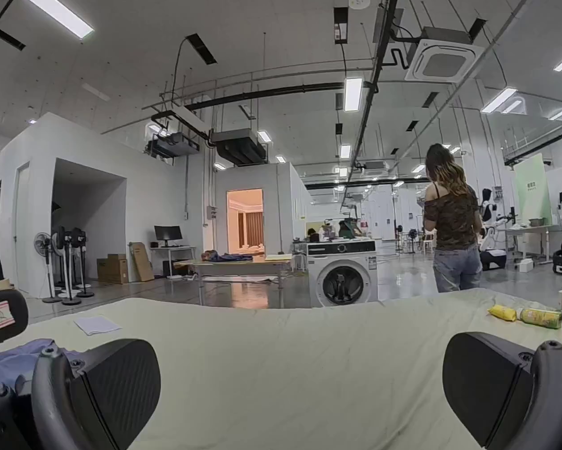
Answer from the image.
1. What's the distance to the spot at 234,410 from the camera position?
41.9cm.
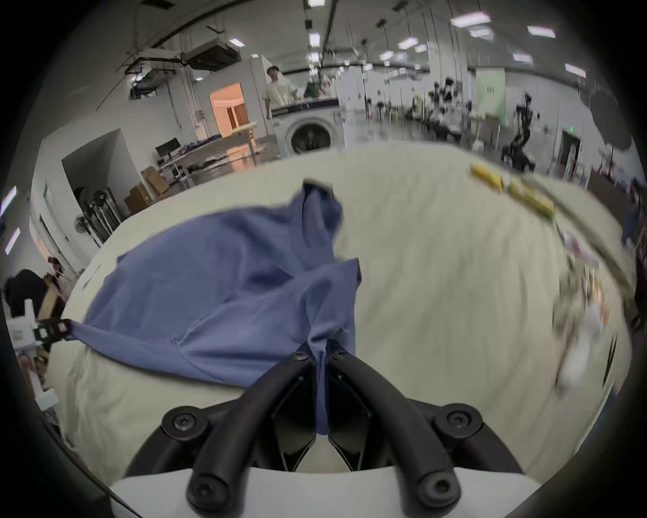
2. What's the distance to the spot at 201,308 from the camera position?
20.4cm.
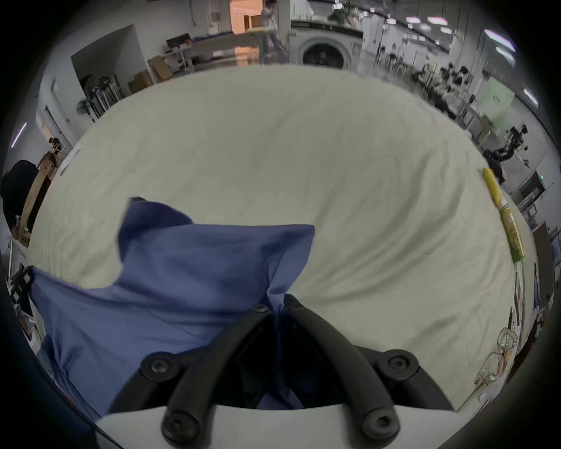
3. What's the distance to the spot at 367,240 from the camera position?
13.4cm.
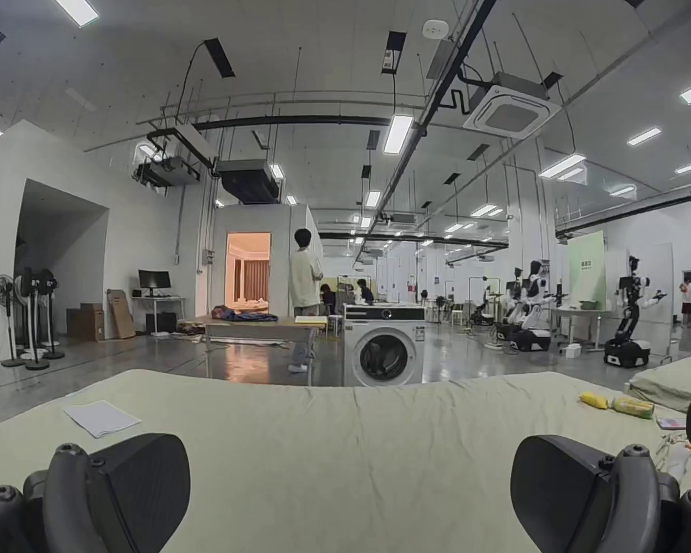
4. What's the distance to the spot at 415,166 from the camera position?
890.5cm.
